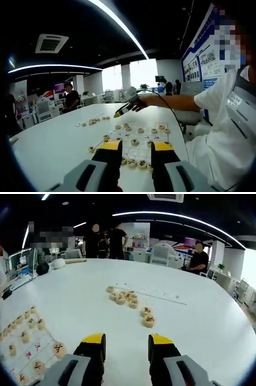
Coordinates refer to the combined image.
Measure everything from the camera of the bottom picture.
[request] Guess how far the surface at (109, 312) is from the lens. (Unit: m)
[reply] Somewhere near 0.22 m.
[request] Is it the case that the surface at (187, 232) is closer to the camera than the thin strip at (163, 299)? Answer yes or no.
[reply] No
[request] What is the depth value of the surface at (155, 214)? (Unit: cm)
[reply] Close to 327 cm.
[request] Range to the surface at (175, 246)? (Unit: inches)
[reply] That's 171 in.
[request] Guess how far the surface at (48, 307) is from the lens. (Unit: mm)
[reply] Estimated at 201 mm.
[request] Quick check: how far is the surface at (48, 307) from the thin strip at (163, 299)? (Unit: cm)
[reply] 36 cm or so.
